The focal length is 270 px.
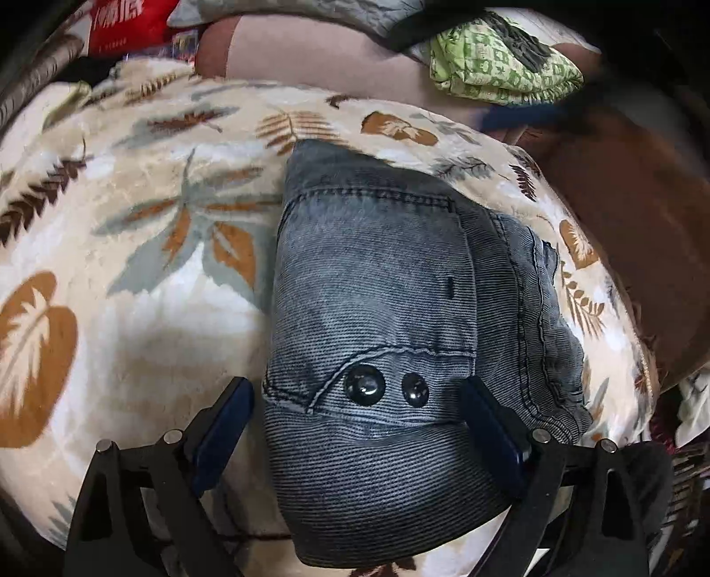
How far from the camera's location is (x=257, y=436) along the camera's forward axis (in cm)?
10.4

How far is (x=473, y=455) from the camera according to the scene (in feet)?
0.263

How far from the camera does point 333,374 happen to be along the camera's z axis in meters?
0.089

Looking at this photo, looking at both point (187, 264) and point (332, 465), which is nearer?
point (332, 465)

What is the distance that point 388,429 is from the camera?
0.283 ft

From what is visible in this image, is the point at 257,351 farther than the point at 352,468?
Yes

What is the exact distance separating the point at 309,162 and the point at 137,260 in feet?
0.406

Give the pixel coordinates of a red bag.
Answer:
[128, 22]

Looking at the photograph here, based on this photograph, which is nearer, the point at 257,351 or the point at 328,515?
the point at 328,515

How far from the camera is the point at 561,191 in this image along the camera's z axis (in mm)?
523

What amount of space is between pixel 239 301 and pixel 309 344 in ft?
0.204

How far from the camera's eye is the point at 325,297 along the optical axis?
104 millimetres

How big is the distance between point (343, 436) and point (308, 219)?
0.095 meters

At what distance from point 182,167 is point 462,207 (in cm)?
21.8

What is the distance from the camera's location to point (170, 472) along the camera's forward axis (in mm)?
50

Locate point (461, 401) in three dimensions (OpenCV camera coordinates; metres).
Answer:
(0.043, 0.038, 0.097)

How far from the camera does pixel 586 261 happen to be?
0.323 m

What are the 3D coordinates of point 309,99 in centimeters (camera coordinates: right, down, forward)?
(-6.9, -31.8, 33.1)

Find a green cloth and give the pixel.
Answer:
(501, 67)
